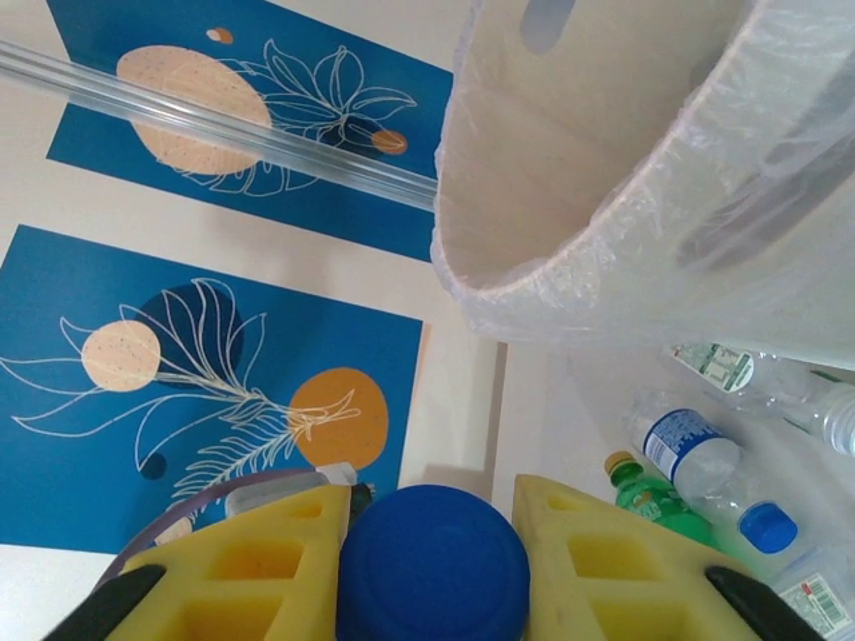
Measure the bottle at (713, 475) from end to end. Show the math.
Real span ≈ 15.3 cm
Edges: (641, 394), (781, 550)
Apparent span = √((781 − 641)² + (550 − 394)²) = 210 px
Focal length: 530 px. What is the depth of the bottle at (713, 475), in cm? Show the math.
Distance = focal length × real span / apparent span = 530 × 15.3 / 210 = 38.6 cm
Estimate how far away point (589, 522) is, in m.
0.075
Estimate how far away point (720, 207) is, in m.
0.131
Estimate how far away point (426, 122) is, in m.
0.791
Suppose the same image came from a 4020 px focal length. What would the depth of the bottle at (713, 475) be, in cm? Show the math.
Distance = focal length × real span / apparent span = 4020 × 15.3 / 210 = 292.9 cm
